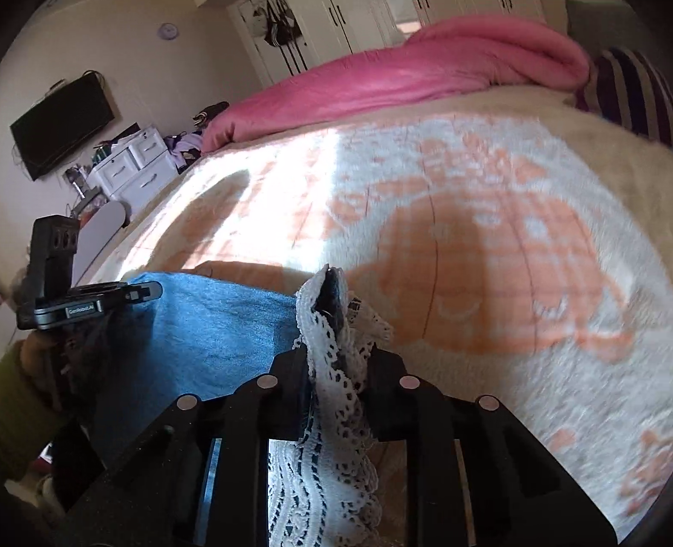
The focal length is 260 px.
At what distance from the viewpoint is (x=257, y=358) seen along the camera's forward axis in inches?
6.92

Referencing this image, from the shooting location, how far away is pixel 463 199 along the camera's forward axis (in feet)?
0.778

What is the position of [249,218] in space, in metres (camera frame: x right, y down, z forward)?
(-0.126, -0.079, 0.360)

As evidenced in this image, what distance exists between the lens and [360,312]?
0.413 feet

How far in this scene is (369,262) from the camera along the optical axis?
0.223 m

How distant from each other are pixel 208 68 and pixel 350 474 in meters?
3.208

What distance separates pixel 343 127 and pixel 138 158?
1.503 meters

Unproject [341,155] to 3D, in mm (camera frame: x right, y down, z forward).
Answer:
(9, -199, 415)

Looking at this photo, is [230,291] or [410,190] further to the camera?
[410,190]

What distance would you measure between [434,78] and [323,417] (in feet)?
2.709

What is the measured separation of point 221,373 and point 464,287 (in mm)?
189

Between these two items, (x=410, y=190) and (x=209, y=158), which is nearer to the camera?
(x=410, y=190)

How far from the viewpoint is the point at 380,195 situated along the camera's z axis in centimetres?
29.1

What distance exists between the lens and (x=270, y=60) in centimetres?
245.8

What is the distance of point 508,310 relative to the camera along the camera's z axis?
5.69 inches

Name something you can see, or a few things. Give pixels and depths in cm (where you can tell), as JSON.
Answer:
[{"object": "white lace hem", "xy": [335, 407]}, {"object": "TV", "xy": [62, 126]}, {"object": "blue cloth", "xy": [216, 330], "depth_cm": 20.1}]

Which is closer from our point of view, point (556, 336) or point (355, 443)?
point (355, 443)

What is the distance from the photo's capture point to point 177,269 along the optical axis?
337mm
